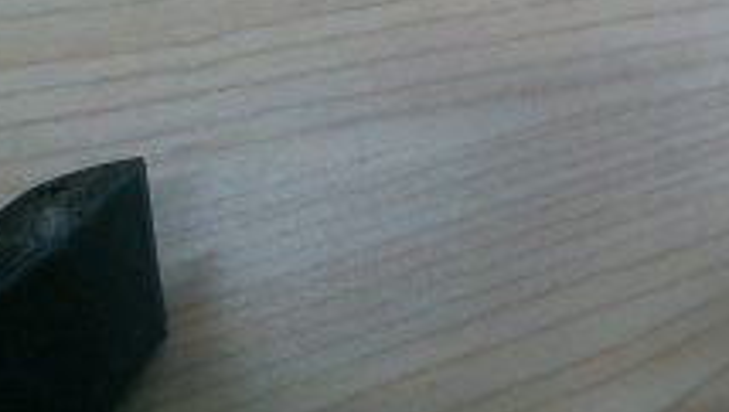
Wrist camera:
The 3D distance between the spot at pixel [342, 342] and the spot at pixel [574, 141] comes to 47 mm.
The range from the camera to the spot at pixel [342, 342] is 106 mm.
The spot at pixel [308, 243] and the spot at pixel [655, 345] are 52 mm apart.
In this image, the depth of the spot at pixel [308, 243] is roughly 112 mm.
